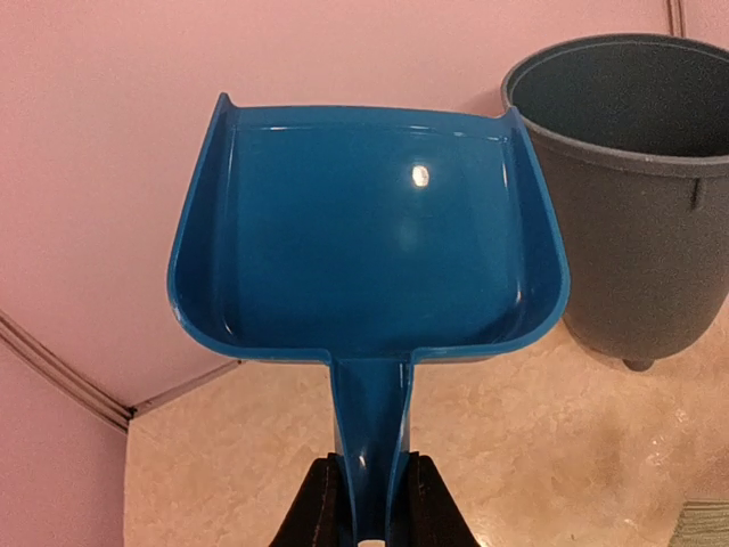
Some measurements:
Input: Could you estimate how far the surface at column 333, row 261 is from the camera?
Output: 13.3 cm
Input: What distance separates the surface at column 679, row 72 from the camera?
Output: 27.3 cm
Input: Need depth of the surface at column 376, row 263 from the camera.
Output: 13.3 cm
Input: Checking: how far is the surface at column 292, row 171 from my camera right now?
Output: 14.4 cm
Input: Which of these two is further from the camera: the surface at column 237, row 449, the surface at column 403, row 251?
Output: the surface at column 237, row 449
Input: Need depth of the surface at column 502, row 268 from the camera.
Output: 13.2 cm
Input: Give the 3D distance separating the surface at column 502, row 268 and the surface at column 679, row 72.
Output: 35.3 cm
